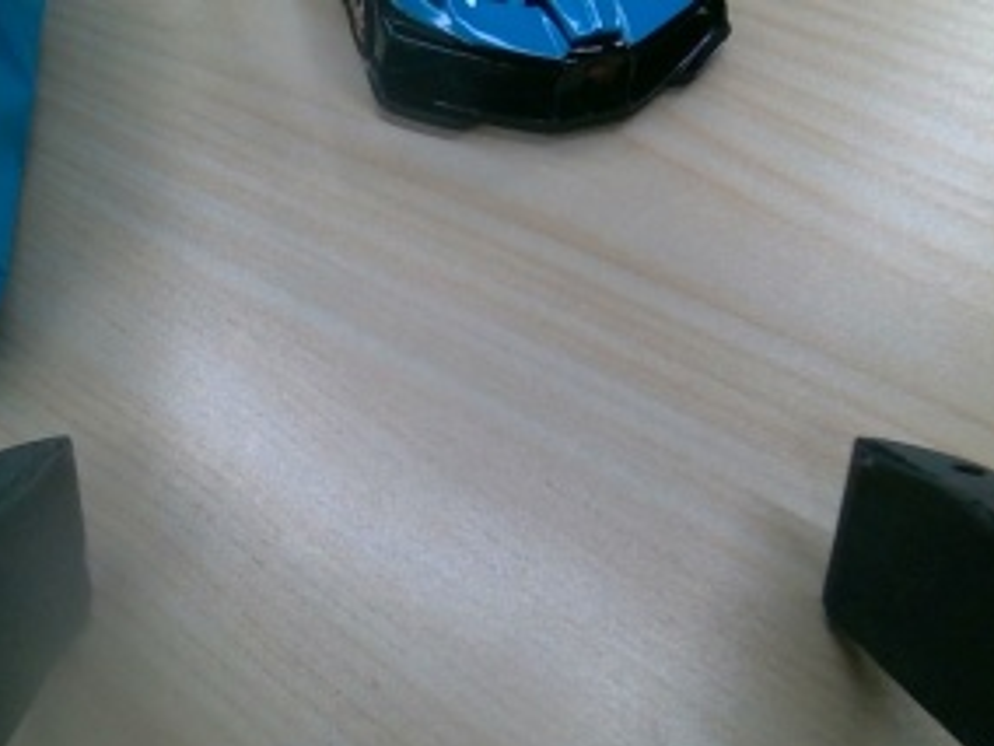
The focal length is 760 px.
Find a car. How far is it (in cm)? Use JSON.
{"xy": [544, 64], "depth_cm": 12.3}
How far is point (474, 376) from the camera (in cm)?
10.9
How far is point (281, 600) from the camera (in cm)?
9.5
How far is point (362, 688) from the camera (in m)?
0.09
